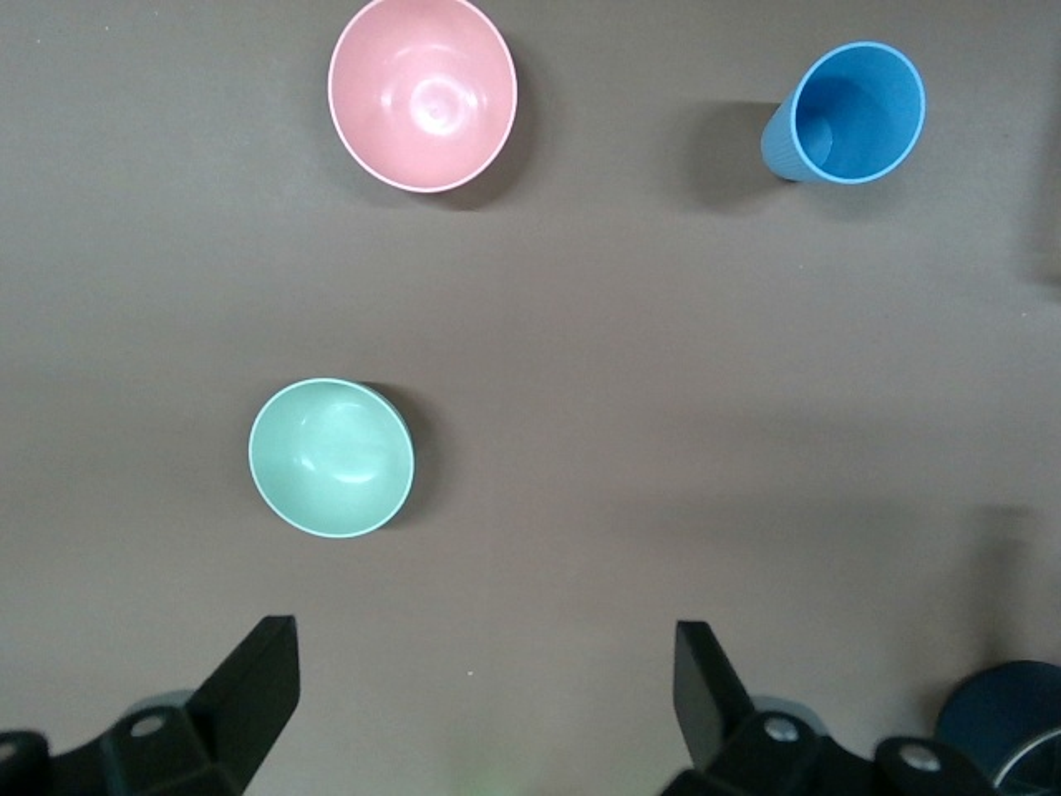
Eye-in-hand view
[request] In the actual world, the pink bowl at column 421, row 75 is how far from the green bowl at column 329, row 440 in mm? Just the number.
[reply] 313
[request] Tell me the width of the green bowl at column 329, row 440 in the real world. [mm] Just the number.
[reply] 134
